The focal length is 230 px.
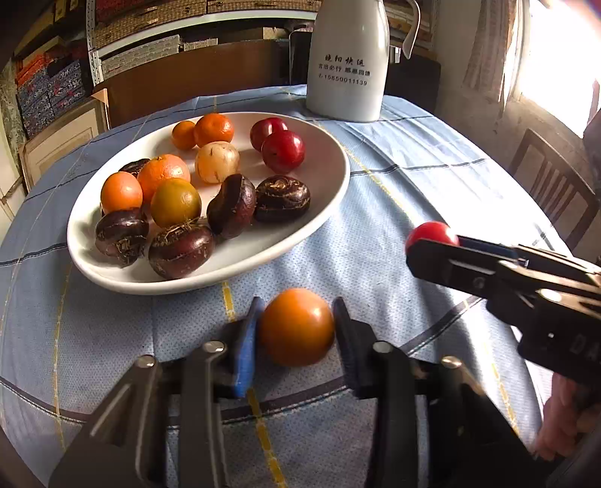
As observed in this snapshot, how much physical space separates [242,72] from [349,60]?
0.82 meters

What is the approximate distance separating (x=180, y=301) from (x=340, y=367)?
0.10 meters

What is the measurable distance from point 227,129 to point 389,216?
187mm

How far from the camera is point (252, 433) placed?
0.280 feet

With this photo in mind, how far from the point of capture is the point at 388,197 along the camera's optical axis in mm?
204

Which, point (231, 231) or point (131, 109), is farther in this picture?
point (131, 109)

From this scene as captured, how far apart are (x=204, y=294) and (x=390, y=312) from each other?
11.6 centimetres

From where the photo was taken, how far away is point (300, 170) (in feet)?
0.68

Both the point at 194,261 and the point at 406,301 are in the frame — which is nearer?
the point at 194,261

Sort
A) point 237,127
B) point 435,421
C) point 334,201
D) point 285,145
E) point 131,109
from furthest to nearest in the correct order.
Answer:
point 131,109, point 237,127, point 285,145, point 334,201, point 435,421

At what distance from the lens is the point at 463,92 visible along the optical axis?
88.6cm

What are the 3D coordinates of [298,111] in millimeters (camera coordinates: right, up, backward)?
(1, 237, -354)

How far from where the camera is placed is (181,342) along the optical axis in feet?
0.37

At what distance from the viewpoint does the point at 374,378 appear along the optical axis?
6.7 centimetres

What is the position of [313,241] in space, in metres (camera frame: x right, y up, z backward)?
(0.012, 0.004, -0.165)

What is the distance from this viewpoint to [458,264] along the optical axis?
0.244 ft

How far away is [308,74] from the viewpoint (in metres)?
0.32

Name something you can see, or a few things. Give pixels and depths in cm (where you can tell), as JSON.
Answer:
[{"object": "orange fruit", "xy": [297, 327], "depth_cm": 9.3}, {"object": "plum", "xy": [432, 231], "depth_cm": 10.1}, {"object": "wooden chair", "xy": [552, 188]}, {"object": "tall white thermos jug", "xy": [348, 64], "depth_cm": 26.4}, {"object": "white oval plate", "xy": [323, 210], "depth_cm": 12.8}]
